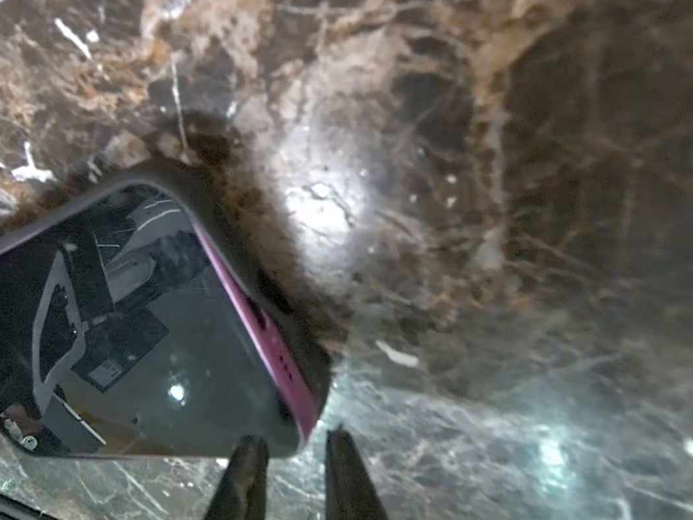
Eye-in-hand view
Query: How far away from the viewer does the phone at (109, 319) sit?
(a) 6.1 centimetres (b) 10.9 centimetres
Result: (b)
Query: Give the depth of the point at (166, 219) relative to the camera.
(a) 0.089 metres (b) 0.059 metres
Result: (a)
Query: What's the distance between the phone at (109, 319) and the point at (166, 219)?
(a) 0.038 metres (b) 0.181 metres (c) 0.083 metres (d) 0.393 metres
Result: (a)
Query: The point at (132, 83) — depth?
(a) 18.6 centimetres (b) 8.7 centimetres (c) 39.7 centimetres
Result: (b)
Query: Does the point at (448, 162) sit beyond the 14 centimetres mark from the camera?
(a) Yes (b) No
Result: (b)
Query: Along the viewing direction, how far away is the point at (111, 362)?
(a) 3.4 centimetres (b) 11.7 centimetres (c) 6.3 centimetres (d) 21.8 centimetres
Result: (b)
